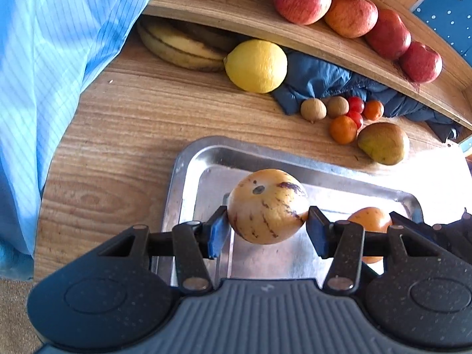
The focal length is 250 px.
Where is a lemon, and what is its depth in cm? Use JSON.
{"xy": [257, 65], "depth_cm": 22.6}
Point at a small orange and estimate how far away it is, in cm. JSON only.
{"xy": [342, 130], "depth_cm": 27.0}
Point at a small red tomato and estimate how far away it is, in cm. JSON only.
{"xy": [353, 115], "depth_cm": 29.0}
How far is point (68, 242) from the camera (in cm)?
12.7
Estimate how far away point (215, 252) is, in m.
0.105
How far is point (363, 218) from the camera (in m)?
0.170
